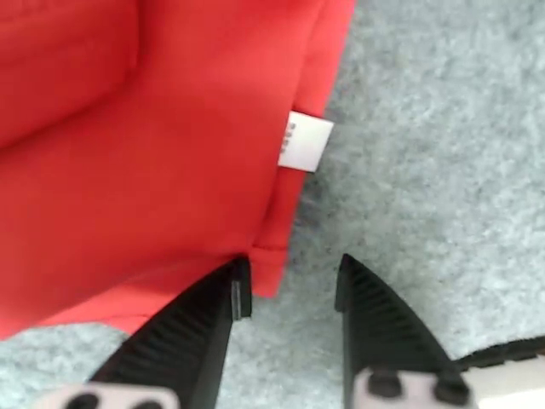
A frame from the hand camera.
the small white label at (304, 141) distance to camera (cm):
10.7
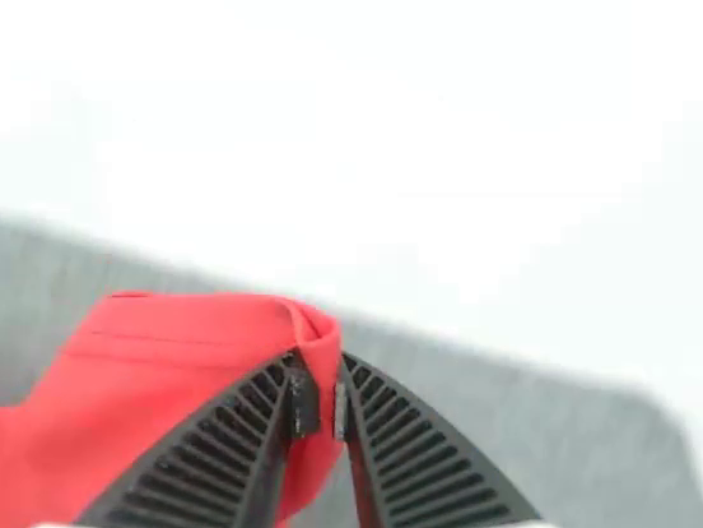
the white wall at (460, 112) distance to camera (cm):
40.0
